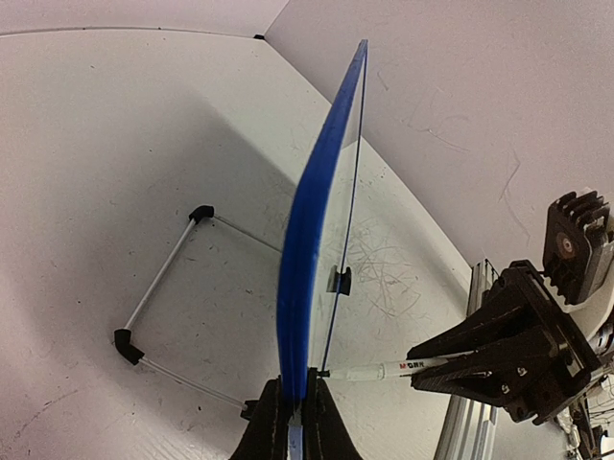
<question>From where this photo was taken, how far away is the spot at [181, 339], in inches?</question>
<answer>8.6 inches</answer>
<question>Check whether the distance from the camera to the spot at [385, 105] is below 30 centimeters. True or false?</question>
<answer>false</answer>
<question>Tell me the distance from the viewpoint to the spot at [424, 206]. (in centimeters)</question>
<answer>67.8 centimeters</answer>
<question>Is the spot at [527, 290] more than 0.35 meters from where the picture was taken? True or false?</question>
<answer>false</answer>
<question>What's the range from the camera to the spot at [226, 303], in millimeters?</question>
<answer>260 millimeters</answer>
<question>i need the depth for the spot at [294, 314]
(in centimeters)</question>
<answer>5.9 centimeters</answer>
